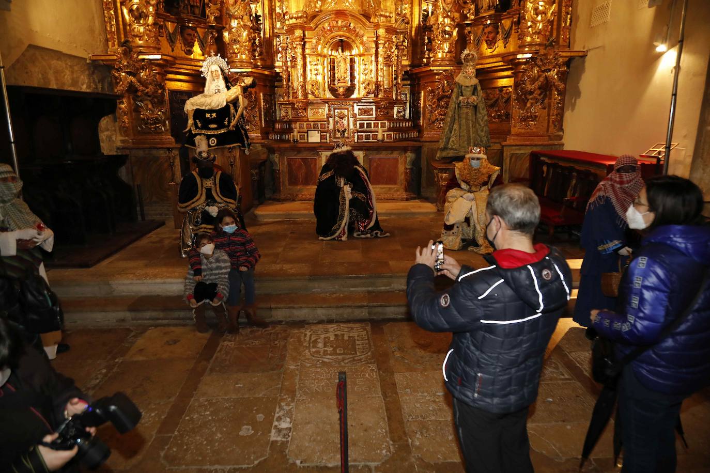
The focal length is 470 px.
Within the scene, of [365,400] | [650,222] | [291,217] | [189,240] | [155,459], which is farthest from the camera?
[291,217]

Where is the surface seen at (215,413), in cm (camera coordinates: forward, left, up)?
(379, 113, -144)

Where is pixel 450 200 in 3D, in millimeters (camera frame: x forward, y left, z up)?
(7246, -1483, 564)

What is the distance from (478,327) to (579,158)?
6578 millimetres

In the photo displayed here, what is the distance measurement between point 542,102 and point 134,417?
995 centimetres

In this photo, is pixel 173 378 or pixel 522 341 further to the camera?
pixel 173 378

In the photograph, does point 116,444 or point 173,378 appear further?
point 173,378

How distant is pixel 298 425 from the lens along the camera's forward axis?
11.9ft

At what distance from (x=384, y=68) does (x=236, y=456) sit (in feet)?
32.1

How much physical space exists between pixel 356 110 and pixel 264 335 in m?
7.55

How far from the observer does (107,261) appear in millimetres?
6848

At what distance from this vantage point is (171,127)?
10023 millimetres

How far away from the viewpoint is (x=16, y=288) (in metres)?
3.00

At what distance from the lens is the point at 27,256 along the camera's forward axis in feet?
11.4

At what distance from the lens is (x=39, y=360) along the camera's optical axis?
2.04m

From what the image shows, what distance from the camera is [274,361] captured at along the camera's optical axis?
15.1 ft

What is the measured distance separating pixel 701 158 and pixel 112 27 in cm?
1023

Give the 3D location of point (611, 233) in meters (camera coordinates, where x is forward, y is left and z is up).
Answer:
(4.25, -2.33, 0.03)

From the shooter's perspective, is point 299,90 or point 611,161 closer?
point 611,161

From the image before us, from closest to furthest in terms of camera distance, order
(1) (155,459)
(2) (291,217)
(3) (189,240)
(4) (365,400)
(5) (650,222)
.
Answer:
(5) (650,222) → (1) (155,459) → (4) (365,400) → (3) (189,240) → (2) (291,217)

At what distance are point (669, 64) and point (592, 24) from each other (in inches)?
103

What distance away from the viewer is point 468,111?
898cm

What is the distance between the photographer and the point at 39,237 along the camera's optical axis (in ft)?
14.0
